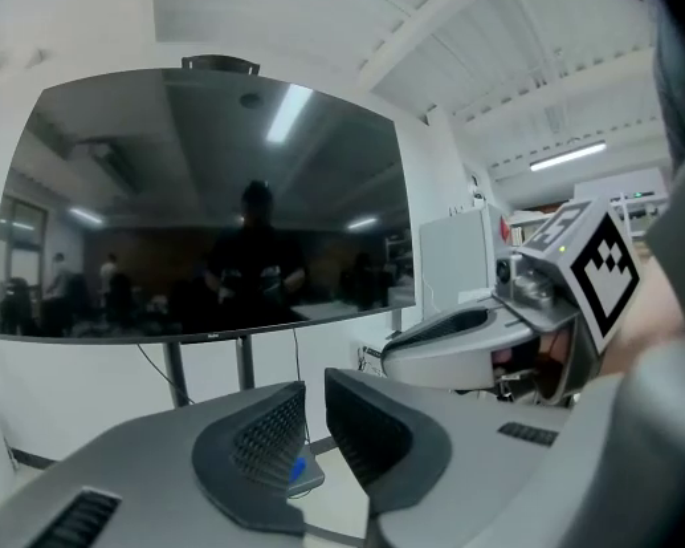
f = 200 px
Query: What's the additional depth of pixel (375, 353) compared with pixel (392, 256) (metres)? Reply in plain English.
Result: Around 0.335 m deeper.
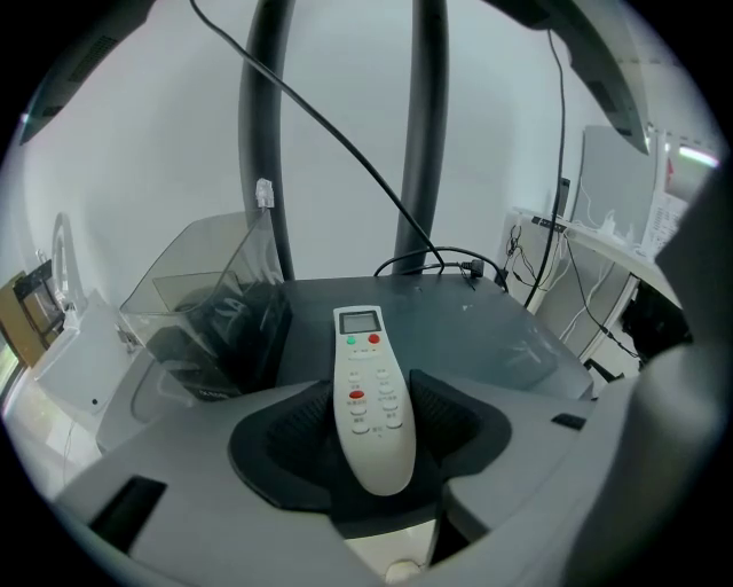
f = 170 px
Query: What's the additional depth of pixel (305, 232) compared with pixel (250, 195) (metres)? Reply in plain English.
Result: Around 0.397 m deeper.
